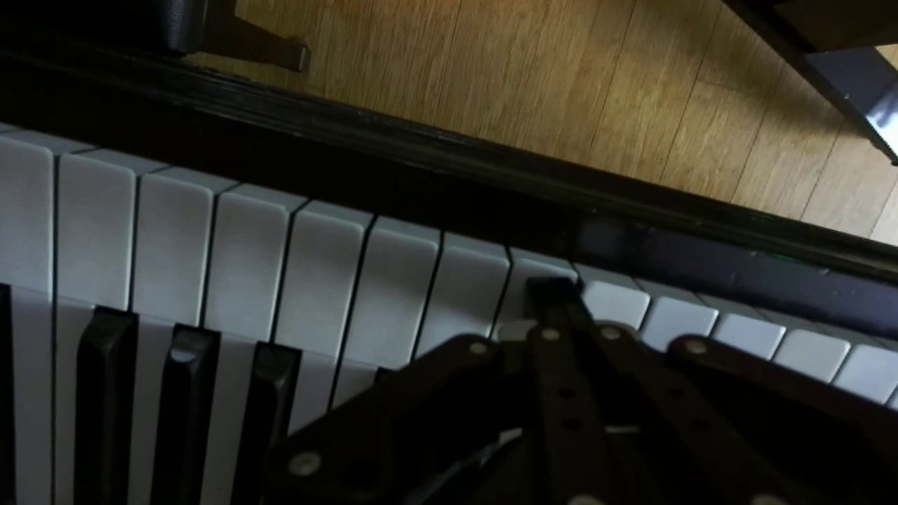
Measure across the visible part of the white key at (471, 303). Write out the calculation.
True size: about 2.2 cm
Edge pixels: (431, 293), (496, 309)
Size in pixels = sqrt((496 - 431)^2 + (309 - 293)^2) = 67 px
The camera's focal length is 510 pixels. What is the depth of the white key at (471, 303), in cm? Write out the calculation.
Distance from the camera = focal length * true size / size in pixels = 510 * 2.2 / 67 = 16.7 cm
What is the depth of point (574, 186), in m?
0.190
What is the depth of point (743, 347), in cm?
17.3
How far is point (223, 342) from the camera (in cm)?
17.2
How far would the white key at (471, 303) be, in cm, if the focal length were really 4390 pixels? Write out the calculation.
Distance from the camera = focal length * true size / size in pixels = 4390 * 2.2 / 67 = 144.1 cm
